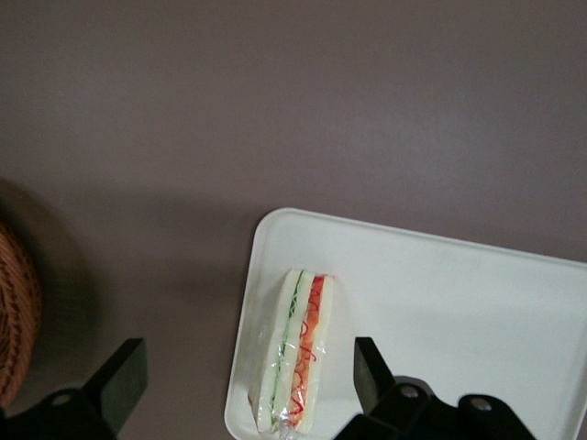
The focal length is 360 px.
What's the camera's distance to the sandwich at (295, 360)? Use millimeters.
309 mm

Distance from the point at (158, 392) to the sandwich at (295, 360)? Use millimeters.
186 mm

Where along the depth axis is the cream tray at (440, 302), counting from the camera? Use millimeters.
369 mm

